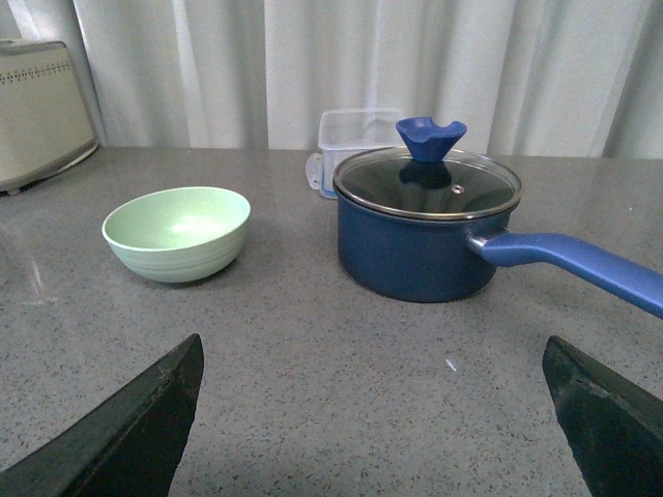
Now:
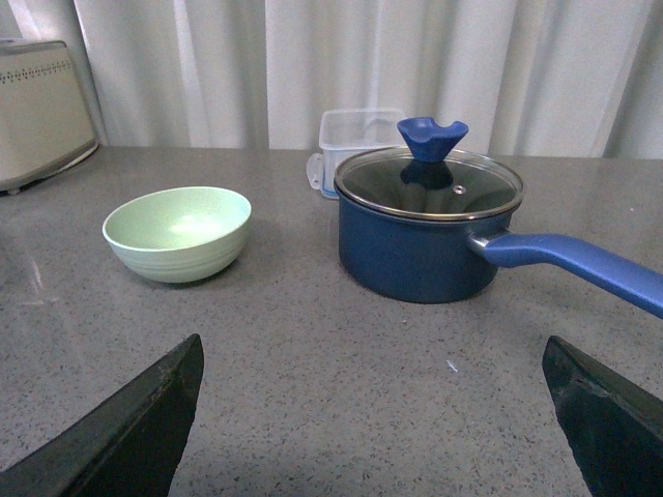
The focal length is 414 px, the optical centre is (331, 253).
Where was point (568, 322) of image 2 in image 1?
[566, 321]
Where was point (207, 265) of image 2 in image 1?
[206, 265]
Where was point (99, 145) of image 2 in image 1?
[99, 145]
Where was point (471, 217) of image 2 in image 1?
[470, 217]
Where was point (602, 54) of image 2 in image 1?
[600, 54]
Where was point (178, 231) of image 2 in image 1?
[177, 231]
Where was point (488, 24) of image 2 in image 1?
[487, 24]
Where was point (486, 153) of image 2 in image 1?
[485, 153]
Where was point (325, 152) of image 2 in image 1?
[325, 152]
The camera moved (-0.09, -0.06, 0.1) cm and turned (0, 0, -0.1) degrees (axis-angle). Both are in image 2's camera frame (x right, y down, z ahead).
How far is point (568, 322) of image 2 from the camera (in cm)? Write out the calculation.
Same point in image 1: (566, 321)
Lens distortion: small
With the camera's turn undone = (566, 321) rotated by (0, 0, 0.1) degrees = (566, 321)
Disparity in x = 566 - 568 = -2 px, too small to triangulate
Depth by eye: about 34.1 cm
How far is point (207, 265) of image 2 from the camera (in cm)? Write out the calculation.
Same point in image 1: (206, 265)
Lens distortion: small
With the camera's turn undone = (206, 265) rotated by (0, 0, 0.1) degrees = (206, 265)
Disparity in x = 206 - 207 = -1 px, too small to triangulate
Depth by eye: about 36.9 cm
